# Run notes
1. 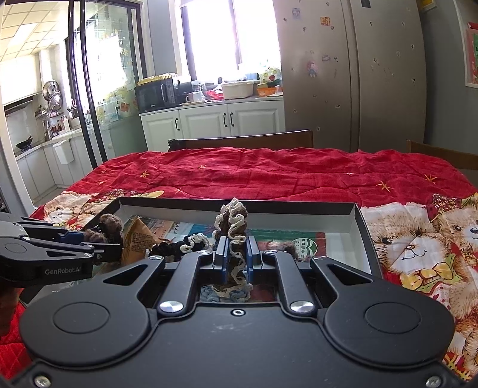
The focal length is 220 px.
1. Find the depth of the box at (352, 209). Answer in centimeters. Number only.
21.9
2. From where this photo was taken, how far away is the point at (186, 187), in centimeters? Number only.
39.1
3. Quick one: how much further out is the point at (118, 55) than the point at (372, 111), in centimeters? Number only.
64.4
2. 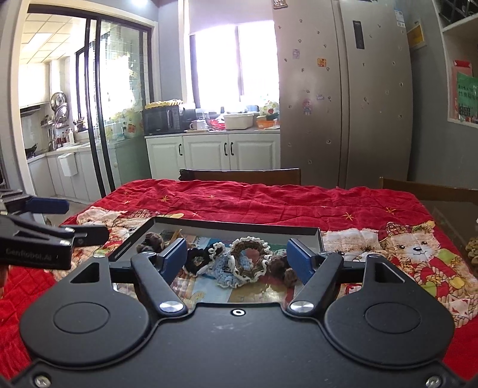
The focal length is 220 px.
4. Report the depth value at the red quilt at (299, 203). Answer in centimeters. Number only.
53.3
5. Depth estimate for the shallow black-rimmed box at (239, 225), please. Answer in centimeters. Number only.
38.8
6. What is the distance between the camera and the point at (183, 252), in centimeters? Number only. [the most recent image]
11.7
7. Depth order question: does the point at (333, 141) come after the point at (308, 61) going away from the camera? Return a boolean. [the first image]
true
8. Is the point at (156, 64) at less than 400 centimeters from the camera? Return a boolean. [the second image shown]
true
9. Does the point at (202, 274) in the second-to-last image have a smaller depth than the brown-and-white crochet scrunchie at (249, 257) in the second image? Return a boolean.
true
